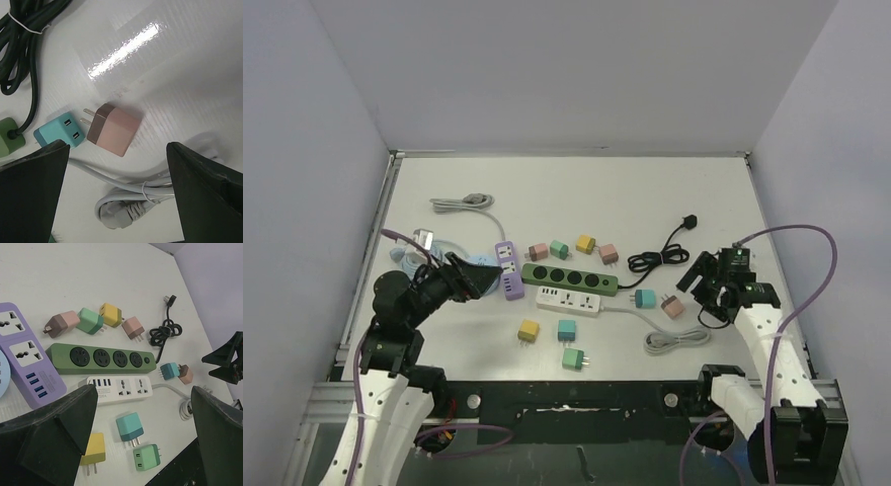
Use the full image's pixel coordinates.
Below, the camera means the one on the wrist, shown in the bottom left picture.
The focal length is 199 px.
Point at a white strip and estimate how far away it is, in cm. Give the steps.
Location: (119, 388)
Edges: (119, 376), (119, 401)
Apparent size = 401 - 376 = 25 px
Real size ≈ 4.9 cm
Distance from the camera = focal length · real size / apparent size = 199 · 4.9 / 25 = 39.0 cm
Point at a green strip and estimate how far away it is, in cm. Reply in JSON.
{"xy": [101, 357], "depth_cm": 37.4}
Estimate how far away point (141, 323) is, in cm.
55.2
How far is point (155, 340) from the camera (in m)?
0.546
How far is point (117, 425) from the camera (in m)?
0.383
